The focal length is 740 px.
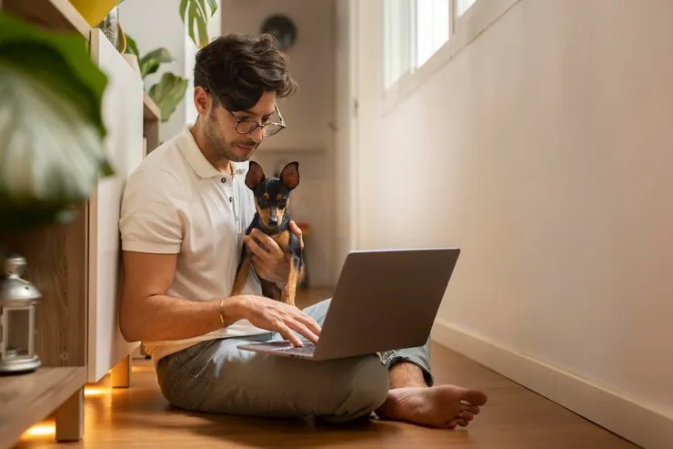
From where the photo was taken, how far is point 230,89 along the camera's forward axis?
1.67 meters

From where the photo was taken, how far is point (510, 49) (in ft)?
7.60

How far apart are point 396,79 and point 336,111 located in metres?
2.51

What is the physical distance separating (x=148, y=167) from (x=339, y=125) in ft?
16.2

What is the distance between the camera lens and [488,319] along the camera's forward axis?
2.57 meters

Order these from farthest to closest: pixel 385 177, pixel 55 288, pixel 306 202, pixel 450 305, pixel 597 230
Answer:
pixel 306 202 > pixel 385 177 > pixel 450 305 > pixel 597 230 > pixel 55 288

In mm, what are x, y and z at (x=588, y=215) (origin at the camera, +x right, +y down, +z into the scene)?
(591, -21, 1724)

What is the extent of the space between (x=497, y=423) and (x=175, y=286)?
2.58 feet

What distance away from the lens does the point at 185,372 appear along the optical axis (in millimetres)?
1668

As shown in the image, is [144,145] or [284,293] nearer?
[284,293]

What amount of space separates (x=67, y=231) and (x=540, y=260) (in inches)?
49.6

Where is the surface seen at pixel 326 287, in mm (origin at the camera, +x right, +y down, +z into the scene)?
(-88, 580, 6812)

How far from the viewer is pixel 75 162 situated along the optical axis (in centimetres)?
32

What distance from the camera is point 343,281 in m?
1.38

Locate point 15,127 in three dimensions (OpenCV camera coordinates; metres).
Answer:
(-0.14, -0.04, 0.32)

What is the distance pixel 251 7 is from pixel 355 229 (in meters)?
2.98

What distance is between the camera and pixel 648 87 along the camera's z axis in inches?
57.2

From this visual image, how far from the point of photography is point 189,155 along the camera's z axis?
5.62 feet

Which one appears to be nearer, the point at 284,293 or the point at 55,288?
the point at 55,288

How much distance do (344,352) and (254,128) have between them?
1.83ft

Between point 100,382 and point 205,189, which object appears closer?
point 205,189

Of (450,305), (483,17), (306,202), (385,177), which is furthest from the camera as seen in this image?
(306,202)

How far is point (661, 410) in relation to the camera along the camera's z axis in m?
1.42
